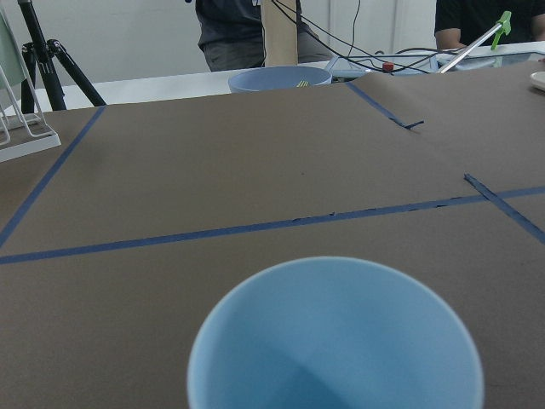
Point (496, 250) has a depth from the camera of 0.27 m.
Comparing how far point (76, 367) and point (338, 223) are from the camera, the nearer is point (76, 367).
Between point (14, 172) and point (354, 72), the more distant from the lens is point (354, 72).
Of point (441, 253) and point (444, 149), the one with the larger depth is point (444, 149).
